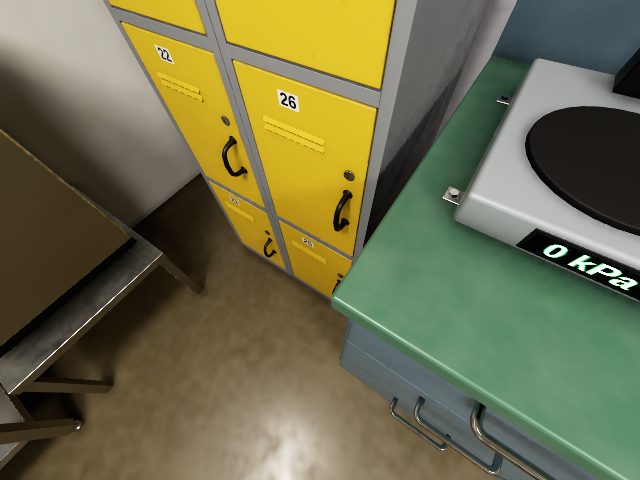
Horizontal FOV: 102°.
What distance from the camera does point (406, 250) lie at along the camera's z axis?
0.976 ft

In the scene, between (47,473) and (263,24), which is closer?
(263,24)

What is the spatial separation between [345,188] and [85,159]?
1.182 metres

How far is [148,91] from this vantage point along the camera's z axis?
44.91 inches

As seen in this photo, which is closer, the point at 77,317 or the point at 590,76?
the point at 590,76

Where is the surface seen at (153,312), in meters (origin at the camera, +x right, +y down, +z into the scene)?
(-0.727, 0.316, 1.138)

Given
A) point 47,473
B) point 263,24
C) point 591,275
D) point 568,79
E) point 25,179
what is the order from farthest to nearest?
point 47,473 > point 25,179 > point 568,79 > point 263,24 > point 591,275

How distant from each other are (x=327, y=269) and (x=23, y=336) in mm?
899

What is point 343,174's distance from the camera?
1.500 feet

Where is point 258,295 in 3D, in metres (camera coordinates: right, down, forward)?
(-0.274, 0.248, 1.163)

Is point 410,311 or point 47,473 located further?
point 47,473

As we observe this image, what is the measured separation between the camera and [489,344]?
243 mm

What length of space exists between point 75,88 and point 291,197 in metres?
0.977

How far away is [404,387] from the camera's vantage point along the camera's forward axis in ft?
1.688

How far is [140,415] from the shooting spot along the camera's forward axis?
3.090 ft

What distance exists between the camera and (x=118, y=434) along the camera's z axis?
3.001ft

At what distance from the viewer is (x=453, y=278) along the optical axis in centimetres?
27.8

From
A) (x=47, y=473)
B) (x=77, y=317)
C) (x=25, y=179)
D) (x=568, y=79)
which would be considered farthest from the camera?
(x=47, y=473)

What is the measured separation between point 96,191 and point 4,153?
0.767 meters

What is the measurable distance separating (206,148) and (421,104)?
54.5 centimetres

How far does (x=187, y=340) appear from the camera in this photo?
3.518ft

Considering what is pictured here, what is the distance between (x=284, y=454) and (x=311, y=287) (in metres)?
0.575

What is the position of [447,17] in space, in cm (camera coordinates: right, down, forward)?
(16.2, -28.2, 33.1)
